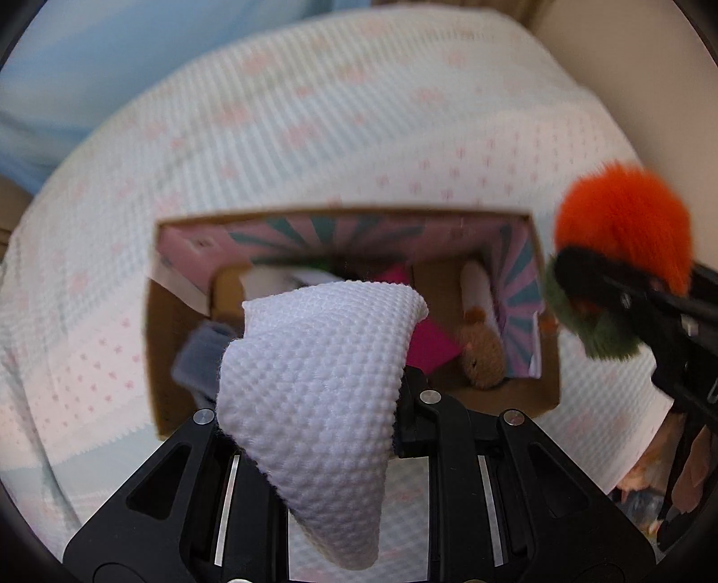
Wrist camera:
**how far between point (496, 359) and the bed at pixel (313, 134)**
34.3 cm

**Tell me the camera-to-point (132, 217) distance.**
28.2 cm

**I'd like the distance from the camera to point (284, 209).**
19.4 cm

